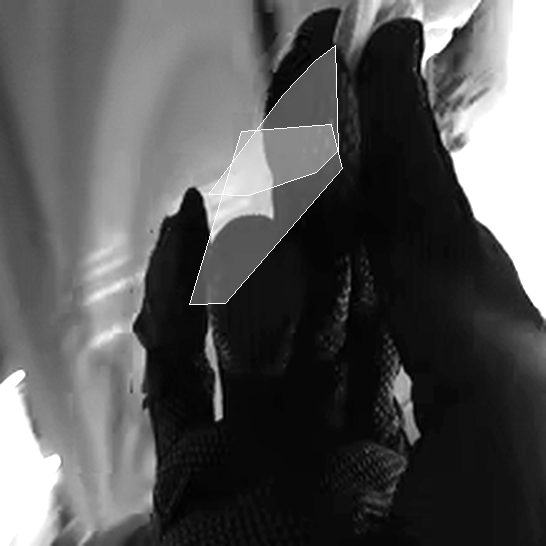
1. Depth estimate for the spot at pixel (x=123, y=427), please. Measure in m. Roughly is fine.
1.3 m
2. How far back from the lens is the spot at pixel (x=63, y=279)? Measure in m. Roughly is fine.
1.1 m
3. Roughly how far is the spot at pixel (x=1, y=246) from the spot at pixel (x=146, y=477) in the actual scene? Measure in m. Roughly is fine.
0.8 m
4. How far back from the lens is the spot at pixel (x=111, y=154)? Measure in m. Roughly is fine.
1.1 m
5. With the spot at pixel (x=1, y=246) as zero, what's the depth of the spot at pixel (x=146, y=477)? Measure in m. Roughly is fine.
0.3 m
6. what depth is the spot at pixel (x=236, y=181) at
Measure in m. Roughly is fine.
1.2 m
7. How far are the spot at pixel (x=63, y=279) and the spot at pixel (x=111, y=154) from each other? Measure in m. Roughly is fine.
0.3 m
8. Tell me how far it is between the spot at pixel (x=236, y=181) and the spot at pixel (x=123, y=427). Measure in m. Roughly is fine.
0.8 m
